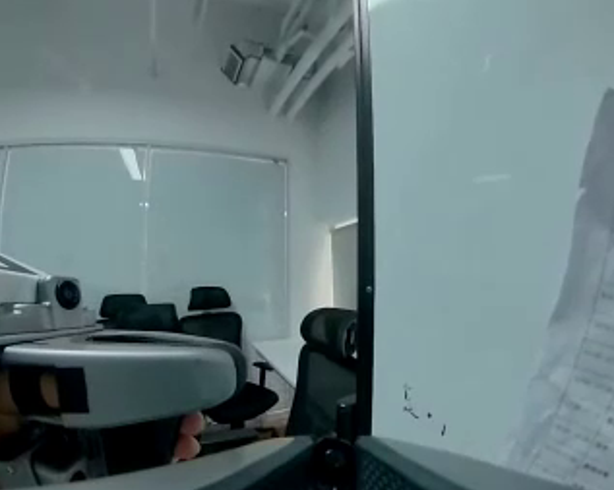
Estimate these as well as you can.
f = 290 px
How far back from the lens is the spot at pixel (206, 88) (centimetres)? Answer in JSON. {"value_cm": 255.2}
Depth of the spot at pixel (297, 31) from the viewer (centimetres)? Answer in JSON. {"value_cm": 206.6}
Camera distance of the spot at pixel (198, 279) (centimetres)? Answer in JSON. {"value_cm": 231.3}
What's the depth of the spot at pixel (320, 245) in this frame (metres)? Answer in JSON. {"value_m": 2.748}
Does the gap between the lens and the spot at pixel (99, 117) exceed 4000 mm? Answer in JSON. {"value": false}
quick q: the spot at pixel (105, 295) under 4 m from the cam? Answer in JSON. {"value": true}
